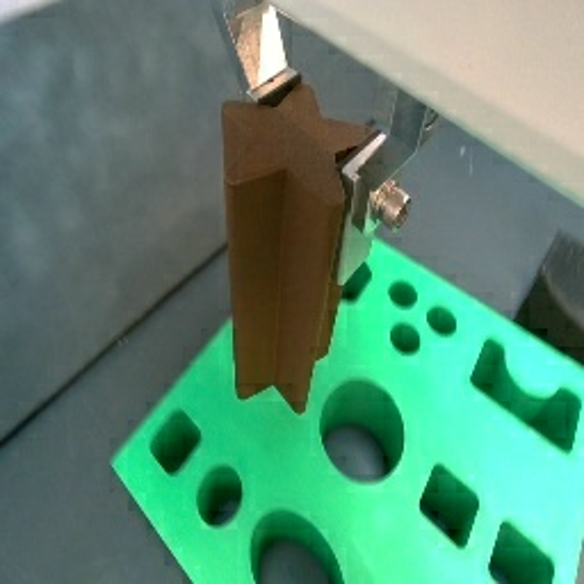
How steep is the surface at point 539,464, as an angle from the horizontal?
About 0°.
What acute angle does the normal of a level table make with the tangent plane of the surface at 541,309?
About 1°.
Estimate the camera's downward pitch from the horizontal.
About 49°.
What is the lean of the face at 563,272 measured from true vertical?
About 64°.
